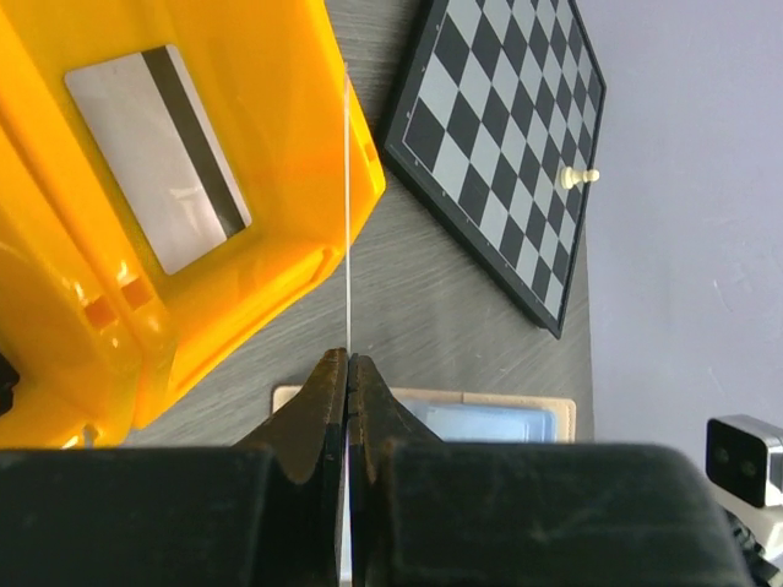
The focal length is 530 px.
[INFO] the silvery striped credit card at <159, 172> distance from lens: 0.220 m
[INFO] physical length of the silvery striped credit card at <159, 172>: 0.084 m
